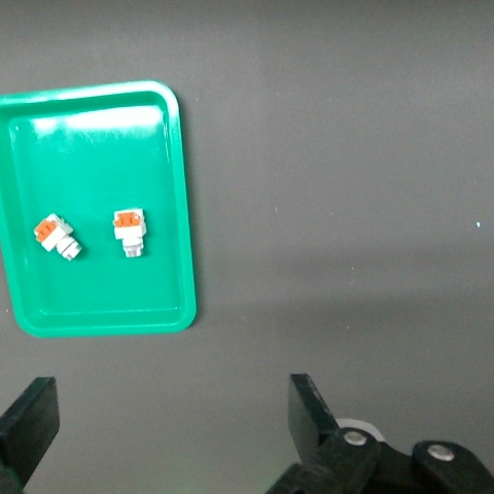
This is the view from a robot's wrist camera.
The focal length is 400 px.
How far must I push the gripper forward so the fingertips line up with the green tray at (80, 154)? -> About 391 mm
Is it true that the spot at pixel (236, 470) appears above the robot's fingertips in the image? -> No
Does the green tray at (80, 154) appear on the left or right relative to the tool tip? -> Left
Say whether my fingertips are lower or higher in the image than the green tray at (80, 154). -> Lower
